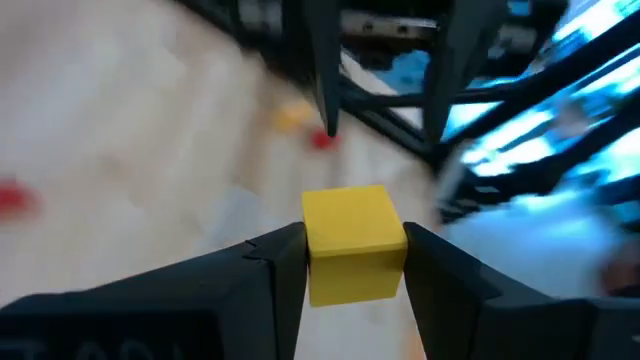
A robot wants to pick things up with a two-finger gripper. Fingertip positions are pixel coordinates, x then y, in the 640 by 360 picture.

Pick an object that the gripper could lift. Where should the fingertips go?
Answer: [[281, 104], [299, 131]]

